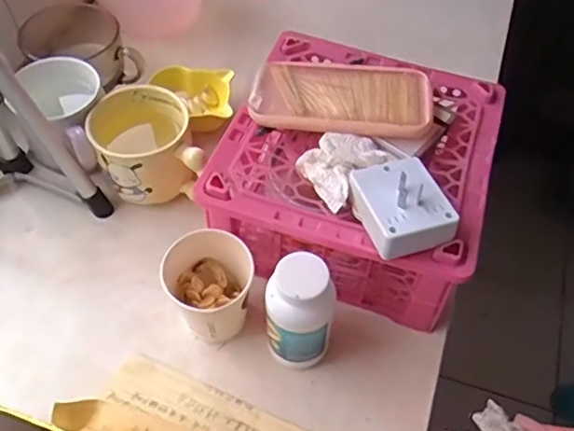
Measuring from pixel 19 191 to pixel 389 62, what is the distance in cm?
39.2

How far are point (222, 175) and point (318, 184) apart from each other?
0.078 meters

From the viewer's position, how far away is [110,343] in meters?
0.497

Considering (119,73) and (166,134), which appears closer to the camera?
(166,134)

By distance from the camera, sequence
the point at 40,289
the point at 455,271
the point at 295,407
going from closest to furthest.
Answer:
1. the point at 455,271
2. the point at 295,407
3. the point at 40,289

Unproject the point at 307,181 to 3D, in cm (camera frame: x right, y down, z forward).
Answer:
(1.7, -2.8, 46.8)

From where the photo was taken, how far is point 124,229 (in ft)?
1.854

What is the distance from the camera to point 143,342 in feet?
1.627

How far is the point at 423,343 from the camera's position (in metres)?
0.497

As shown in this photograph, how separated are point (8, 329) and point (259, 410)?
233 mm

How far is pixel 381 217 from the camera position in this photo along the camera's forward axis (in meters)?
0.416

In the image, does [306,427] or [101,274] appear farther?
[101,274]

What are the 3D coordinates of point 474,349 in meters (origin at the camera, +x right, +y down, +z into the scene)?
(0.476, 0.339, 1.453)

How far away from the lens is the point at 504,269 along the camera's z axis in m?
1.384

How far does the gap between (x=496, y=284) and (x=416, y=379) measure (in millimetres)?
1005

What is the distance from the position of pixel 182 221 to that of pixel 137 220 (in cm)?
4.6

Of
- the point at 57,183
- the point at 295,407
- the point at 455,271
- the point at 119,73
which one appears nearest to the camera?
the point at 455,271

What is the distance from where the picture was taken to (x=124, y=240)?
56.0 centimetres

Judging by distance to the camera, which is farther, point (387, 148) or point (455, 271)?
point (387, 148)

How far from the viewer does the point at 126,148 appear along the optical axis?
0.579 metres

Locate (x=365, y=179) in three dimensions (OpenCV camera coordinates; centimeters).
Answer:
(6.0, -2.7, 43.7)

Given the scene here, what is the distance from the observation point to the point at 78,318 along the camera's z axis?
0.514m

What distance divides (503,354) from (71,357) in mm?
1228
